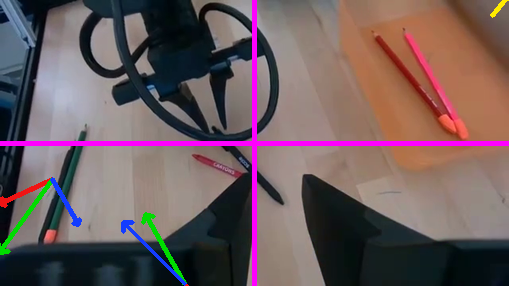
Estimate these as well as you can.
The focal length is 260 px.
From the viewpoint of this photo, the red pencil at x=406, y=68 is 36.3 centimeters away.
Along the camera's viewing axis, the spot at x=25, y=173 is 39.3 centimeters out.
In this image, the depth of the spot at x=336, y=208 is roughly 7.4 centimeters.
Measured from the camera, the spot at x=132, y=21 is 49.8 centimeters away.
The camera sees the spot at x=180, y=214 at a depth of 33.0 centimeters.
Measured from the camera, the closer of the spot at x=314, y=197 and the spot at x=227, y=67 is the spot at x=314, y=197.
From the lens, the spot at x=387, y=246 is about 5.2 centimeters away.
